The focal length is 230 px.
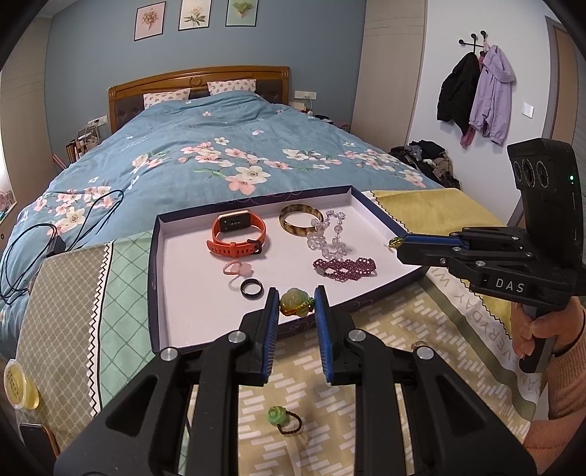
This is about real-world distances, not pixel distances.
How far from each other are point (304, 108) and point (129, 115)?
180.9 cm

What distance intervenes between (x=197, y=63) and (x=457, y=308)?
7.895 ft

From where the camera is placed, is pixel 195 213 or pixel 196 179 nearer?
pixel 195 213

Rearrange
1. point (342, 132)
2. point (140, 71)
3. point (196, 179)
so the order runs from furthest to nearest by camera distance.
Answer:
point (140, 71) > point (342, 132) > point (196, 179)

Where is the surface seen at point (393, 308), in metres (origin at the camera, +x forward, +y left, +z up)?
(0.214, -0.103, -0.077)

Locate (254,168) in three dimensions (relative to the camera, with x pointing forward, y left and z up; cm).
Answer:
(60.5, 11.4, 18.8)

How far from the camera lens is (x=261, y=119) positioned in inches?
54.66

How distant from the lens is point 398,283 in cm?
21.4

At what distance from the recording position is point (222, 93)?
1.567m

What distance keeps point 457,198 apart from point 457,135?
4.484 ft

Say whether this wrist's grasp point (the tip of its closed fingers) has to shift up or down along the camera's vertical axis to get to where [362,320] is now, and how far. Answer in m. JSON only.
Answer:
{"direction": "down", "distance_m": 0.047}

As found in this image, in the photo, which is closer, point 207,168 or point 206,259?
point 206,259

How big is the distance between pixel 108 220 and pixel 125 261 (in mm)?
277

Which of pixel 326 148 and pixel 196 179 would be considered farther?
pixel 326 148

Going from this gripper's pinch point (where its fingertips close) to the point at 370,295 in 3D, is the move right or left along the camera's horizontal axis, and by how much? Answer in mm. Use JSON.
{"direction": "right", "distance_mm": 70}

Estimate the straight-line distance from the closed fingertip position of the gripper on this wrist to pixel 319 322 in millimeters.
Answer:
38

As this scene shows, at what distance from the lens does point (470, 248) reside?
6.31 inches

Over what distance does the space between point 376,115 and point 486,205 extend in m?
1.467

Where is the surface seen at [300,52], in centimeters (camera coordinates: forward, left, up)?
(175.8, -5.2, 188.7)

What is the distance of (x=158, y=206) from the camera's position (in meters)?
0.414

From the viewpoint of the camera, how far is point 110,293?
0.606ft

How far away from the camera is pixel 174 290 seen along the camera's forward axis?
0.204 meters

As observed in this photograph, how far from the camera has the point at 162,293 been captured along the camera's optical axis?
0.196m

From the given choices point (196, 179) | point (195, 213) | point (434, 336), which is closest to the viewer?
point (434, 336)

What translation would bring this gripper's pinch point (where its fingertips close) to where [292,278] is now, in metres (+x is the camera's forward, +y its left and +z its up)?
(0.105, 0.003, -0.010)

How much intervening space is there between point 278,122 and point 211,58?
1.237 meters

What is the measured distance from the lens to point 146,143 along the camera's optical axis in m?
0.745
